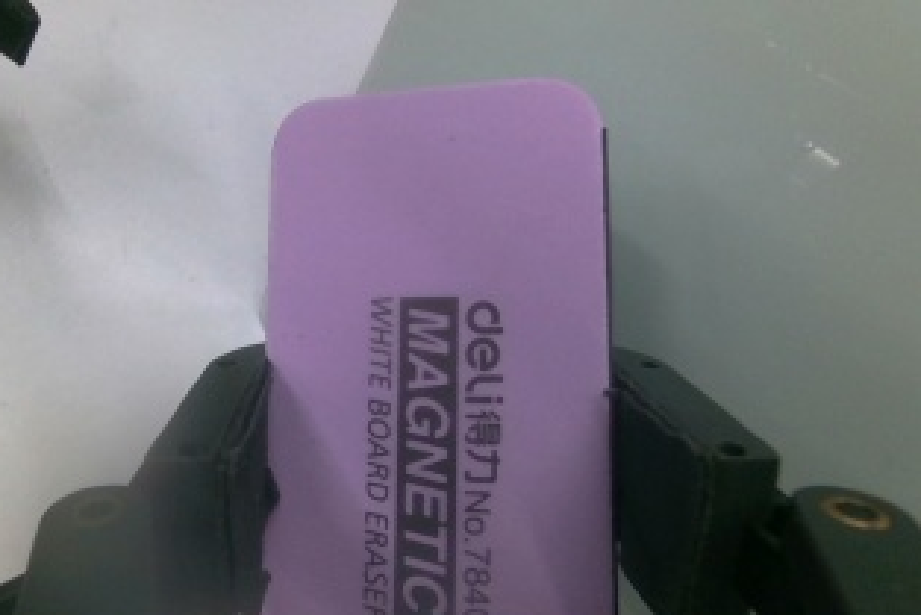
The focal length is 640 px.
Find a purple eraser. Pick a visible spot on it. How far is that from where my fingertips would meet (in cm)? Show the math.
Where the fingertips would meet: at (423, 389), depth ~ 11.2 cm
Purple eraser: at (439, 601), depth ~ 7.6 cm
Ahead = object depth - fingertip depth = 7.6 - 11.2 = -3.6 cm
Right of the fingertips ~ -0.1 cm
Down from the fingertips ~ 2.3 cm
Total distance = sqrt(ahead**2 + right**2 + down**2) = sqrt((-3.6)**2 + (-0.1)**2 + 2.3**2) = 4.3 cm
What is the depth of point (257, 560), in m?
0.077
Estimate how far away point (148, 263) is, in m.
0.245
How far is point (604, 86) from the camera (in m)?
0.119
